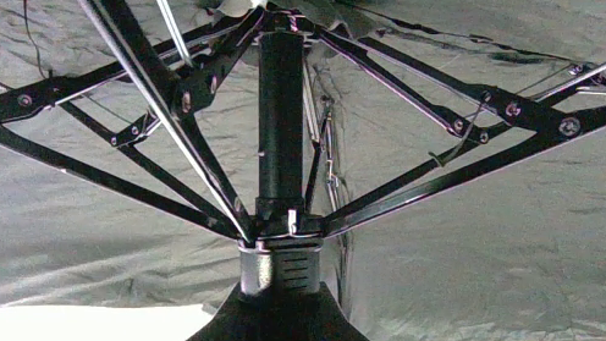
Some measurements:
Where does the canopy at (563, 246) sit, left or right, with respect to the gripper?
Right.
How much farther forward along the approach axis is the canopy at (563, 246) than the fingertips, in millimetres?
216 mm or so.
